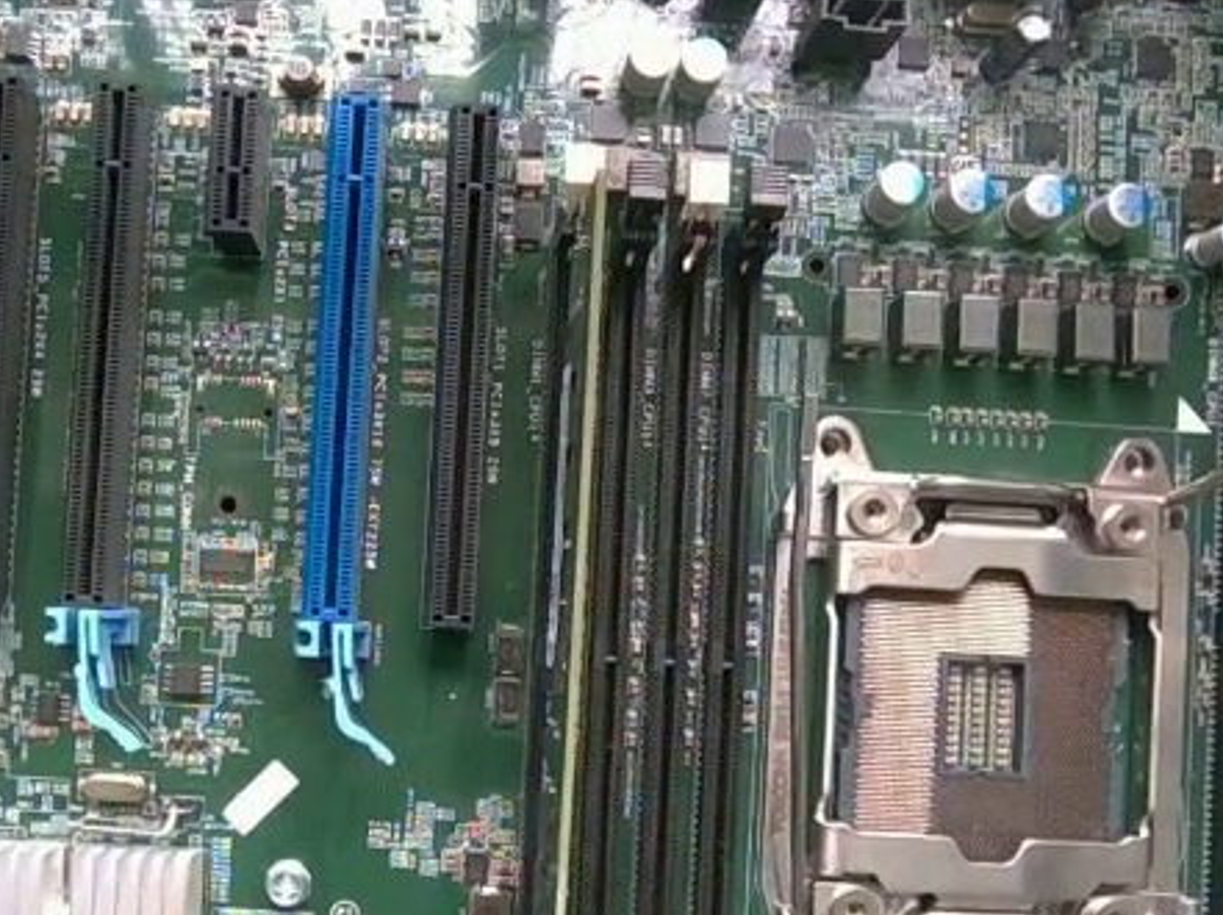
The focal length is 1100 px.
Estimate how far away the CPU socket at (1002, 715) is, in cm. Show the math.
Physical size: about 7.6 cm
Endpoints: (772, 707), (1185, 722)
Apparent size = sqrt((1185 - 772)^2 + (722 - 707)^2) = 413 px
Distance = focal length * physical size / apparent size = 1100 * 7.6 / 413 = 20.2 cm
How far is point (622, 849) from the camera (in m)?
0.189
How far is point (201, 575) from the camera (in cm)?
19.1
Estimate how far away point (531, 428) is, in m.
0.193
